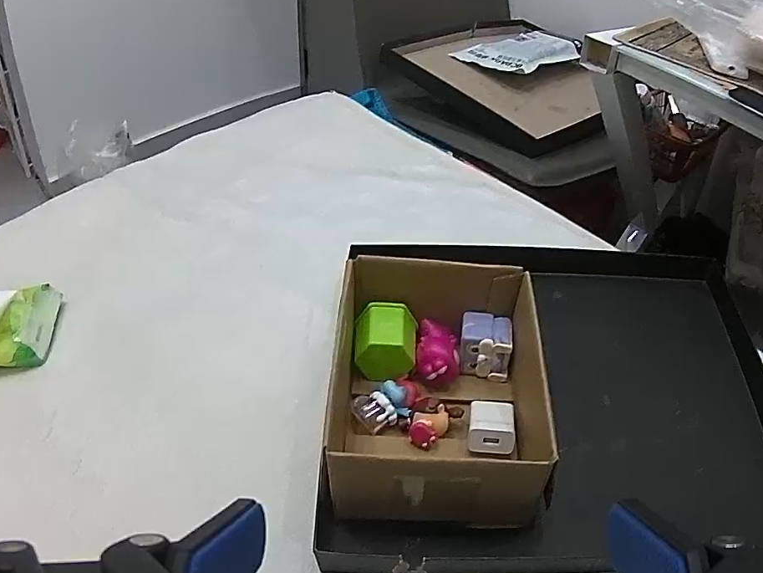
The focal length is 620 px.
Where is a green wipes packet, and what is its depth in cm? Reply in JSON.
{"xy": [7, 328], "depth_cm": 51.6}
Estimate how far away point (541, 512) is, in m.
0.467
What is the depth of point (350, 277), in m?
0.495
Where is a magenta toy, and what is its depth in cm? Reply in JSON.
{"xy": [438, 347], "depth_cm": 51.8}
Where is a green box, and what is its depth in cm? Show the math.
Location: (387, 328)
Edge pixels: (383, 380), (387, 303)
Size in the image = √((387 - 383)² + (380 - 303)²) = 77 px
Real size ≈ 6.5 cm
Depth = focal length · real size / size in the image = 620 · 6.5 / 77 = 52.3 cm
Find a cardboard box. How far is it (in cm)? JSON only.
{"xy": [383, 475], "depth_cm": 39.2}
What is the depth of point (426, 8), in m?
1.043
